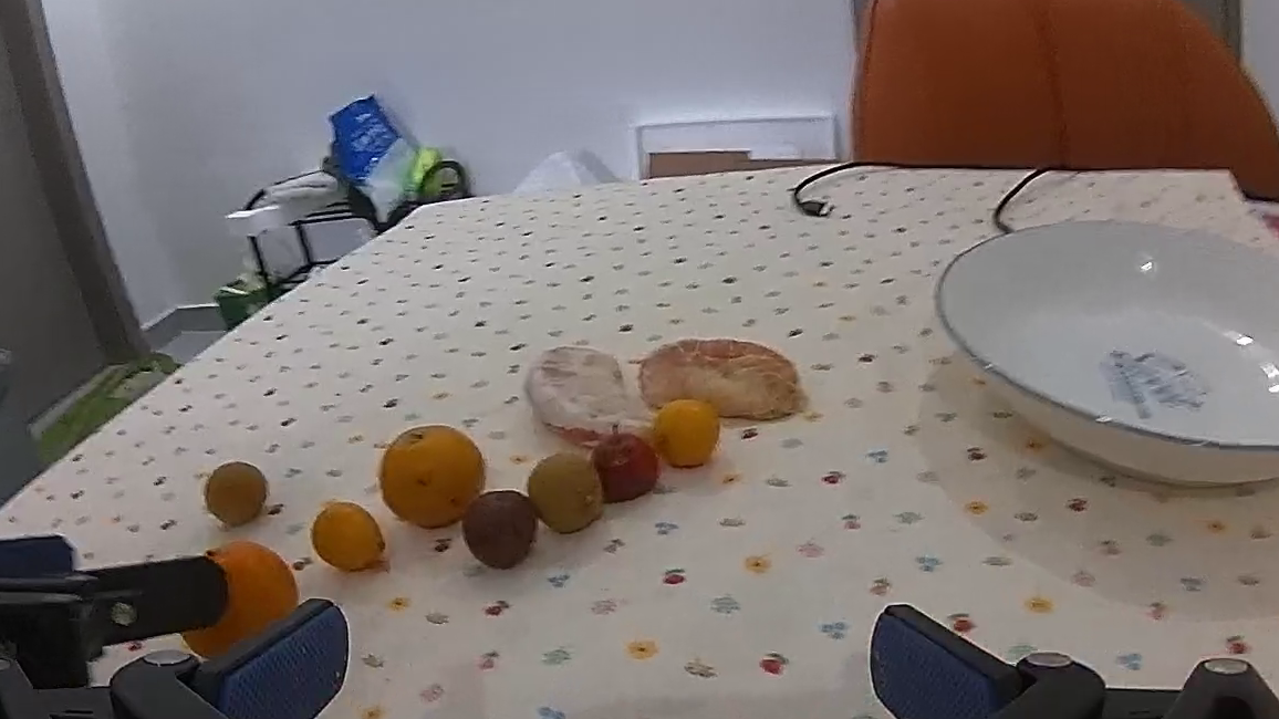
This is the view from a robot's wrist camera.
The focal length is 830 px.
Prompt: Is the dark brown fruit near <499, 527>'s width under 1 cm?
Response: Nope.

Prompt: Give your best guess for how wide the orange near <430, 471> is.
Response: 3.8 cm.

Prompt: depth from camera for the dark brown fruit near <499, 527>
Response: 26.8 cm.

